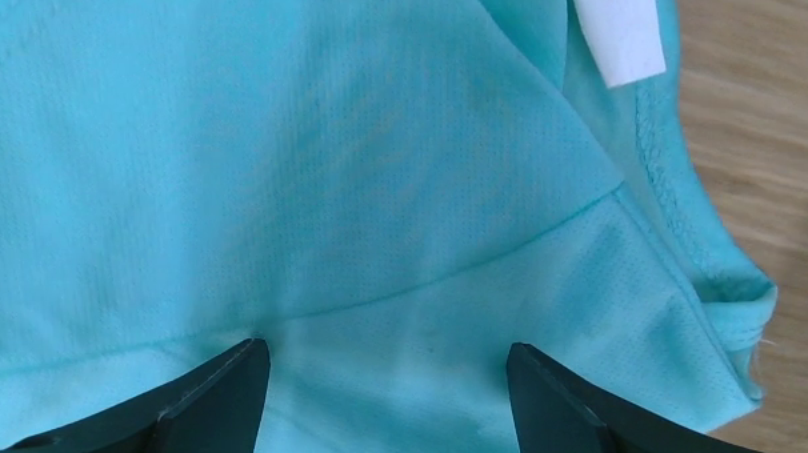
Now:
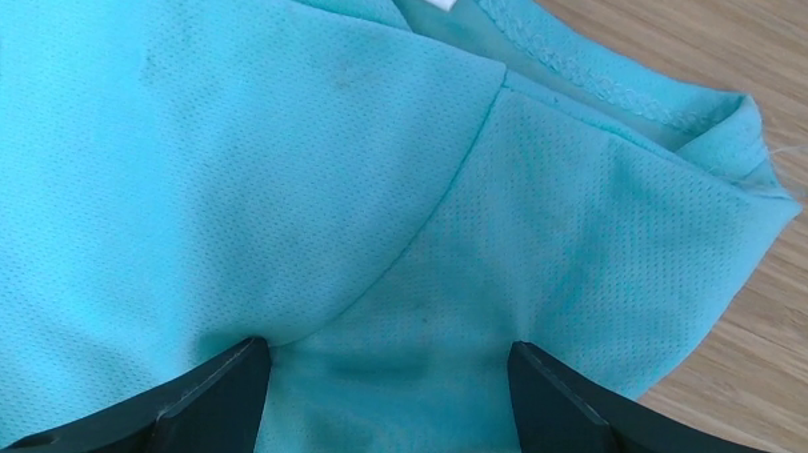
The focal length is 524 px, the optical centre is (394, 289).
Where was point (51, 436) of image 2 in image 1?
on the gripper
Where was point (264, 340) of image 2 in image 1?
moved
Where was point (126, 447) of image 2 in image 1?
on the gripper
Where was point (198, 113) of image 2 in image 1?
out of view
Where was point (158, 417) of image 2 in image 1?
on the gripper
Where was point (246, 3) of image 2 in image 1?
out of view
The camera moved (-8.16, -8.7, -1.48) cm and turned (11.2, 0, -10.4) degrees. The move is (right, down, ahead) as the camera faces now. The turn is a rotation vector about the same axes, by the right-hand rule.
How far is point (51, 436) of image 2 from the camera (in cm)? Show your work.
Match in image 1: it moves with the camera, so can't triangulate
Depth by eye ≈ 7.9 cm
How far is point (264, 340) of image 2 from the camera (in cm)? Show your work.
Match in image 1: it moved, so can't triangulate
Depth by eye ≈ 14.7 cm
